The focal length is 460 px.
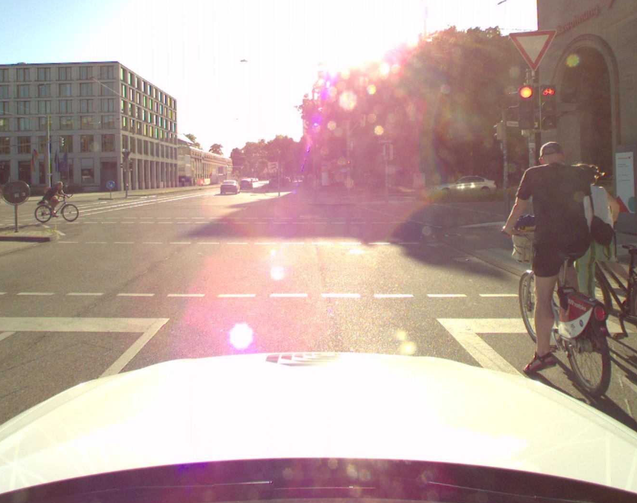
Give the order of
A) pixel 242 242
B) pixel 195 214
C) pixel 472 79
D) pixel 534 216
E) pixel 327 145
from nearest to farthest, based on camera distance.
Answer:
pixel 534 216, pixel 242 242, pixel 195 214, pixel 472 79, pixel 327 145

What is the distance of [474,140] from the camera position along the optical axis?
4213 cm

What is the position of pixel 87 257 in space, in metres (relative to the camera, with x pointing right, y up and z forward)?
(-4.66, -0.11, 9.22)

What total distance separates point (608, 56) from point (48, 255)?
44.1 ft

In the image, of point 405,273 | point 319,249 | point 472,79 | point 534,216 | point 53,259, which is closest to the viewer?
point 534,216

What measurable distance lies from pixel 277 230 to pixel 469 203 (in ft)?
42.8

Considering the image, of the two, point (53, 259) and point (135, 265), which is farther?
point (53, 259)

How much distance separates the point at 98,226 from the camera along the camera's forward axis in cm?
1526

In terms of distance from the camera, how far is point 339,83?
47.1 m

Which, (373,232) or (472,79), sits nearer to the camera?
(373,232)

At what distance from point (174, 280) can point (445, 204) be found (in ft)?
59.8

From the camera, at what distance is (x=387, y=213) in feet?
64.4

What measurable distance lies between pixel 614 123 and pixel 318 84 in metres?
41.5

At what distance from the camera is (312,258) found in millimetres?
9333

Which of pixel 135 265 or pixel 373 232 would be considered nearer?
pixel 135 265

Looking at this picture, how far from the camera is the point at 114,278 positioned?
736cm

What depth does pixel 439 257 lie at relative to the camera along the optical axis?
9555 mm

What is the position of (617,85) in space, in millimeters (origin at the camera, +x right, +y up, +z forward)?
(6972, 3853, 10752)

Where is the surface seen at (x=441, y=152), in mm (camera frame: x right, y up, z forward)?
(11545, 9374, 43940)

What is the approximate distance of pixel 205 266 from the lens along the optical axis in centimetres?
846

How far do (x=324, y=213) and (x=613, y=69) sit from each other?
11695 millimetres

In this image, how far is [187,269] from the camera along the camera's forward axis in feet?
26.6

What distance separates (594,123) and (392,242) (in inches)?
299
